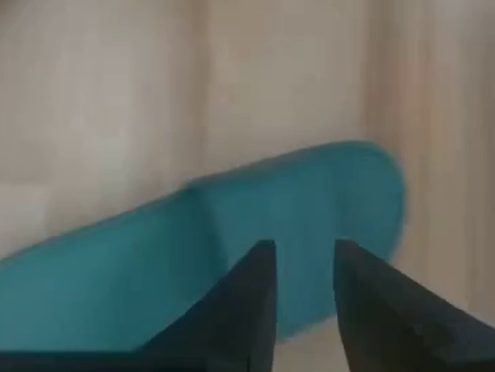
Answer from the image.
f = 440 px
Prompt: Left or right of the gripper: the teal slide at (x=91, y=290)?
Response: Left

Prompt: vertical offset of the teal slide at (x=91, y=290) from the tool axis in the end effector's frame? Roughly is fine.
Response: 3in down

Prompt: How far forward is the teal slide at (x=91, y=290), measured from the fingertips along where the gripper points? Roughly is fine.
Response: 4in

